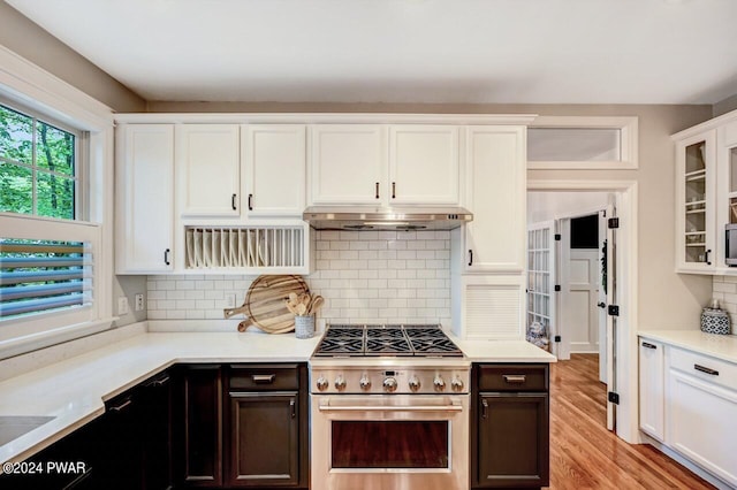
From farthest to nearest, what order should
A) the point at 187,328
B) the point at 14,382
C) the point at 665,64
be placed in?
the point at 187,328
the point at 665,64
the point at 14,382

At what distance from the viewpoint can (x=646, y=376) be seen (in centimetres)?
282

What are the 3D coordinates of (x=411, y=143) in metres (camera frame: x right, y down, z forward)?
(0.29, -0.68, 2.49)

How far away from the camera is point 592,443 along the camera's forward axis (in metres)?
2.92

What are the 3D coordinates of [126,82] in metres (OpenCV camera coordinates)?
(-1.65, -1.11, 2.55)

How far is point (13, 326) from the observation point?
5.90 feet

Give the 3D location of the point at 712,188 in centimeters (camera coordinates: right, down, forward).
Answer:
(242, -40, 264)

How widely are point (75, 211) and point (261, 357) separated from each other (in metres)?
1.49

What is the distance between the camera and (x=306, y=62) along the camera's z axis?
2.29m

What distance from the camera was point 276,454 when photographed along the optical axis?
2.16m

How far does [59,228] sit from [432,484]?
8.20 ft

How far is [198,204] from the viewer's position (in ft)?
8.21

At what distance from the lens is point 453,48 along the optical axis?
6.96 feet

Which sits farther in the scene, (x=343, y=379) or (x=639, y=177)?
(x=639, y=177)

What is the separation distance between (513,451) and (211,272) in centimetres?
217

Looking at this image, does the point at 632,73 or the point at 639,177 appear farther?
the point at 639,177

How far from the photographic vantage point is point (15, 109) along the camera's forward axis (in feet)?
6.24

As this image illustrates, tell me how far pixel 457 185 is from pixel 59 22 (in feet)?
7.73

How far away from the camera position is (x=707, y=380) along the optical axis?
7.66 ft

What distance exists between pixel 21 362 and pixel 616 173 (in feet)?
13.0

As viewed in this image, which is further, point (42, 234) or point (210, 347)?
point (210, 347)

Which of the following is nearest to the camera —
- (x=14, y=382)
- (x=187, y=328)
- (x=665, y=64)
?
(x=14, y=382)

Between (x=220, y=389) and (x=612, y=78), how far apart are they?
316cm
